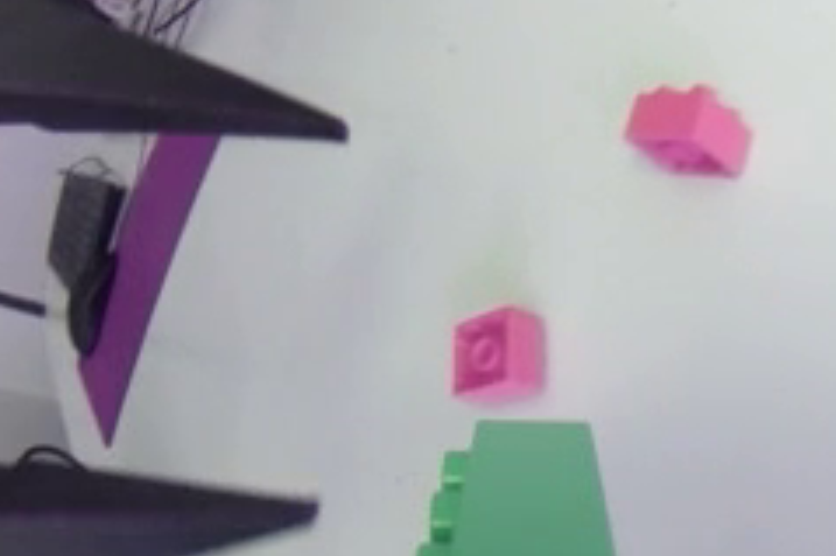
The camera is 219 millimeters above the work surface.
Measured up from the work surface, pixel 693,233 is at 0 millimeters.
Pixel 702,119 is 29 millimeters above the work surface.
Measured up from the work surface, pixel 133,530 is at 175 millimeters.
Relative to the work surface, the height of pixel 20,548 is 193 millimeters.
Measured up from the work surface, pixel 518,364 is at 19 millimeters.
